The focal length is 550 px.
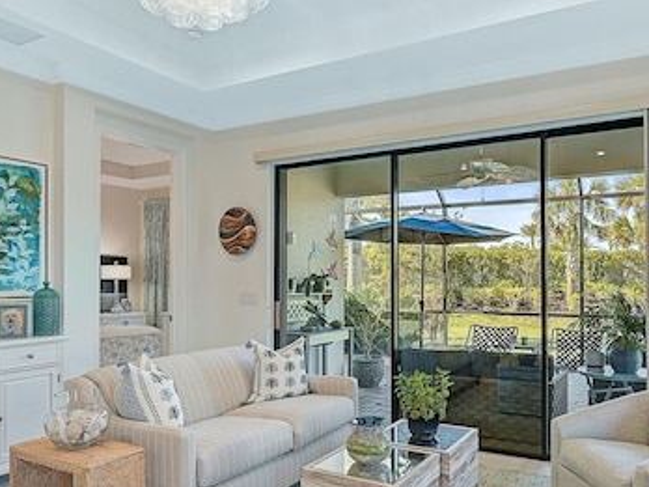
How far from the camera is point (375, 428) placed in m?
2.55

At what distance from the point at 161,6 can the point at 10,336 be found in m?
2.59

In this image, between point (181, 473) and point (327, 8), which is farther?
point (327, 8)

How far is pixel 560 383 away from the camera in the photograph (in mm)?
3964

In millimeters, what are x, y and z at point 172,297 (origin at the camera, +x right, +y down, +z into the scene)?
(-1486, 557, 5700)

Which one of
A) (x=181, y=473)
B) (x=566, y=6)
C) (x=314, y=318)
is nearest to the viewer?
(x=181, y=473)

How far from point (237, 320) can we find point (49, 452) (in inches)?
122

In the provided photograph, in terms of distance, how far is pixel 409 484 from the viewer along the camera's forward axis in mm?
2297

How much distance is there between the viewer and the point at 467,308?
4.43 m

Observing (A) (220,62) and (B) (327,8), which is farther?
(A) (220,62)

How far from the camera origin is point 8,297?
415 cm

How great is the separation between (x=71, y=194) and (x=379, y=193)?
2466 millimetres

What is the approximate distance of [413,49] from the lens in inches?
151

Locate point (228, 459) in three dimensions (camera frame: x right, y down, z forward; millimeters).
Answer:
(-460, 1071, 2729)

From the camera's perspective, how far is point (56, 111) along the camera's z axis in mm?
4501

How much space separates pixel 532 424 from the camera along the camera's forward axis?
4.00 meters

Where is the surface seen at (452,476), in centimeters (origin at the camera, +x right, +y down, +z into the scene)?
(63, 115, 260)

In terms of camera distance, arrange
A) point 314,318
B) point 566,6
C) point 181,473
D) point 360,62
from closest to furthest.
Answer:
point 181,473
point 566,6
point 360,62
point 314,318

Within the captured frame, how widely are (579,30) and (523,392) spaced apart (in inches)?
102

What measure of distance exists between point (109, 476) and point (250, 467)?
808 millimetres

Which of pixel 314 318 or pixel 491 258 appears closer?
pixel 491 258

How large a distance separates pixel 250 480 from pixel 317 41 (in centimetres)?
301

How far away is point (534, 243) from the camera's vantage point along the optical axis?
411cm
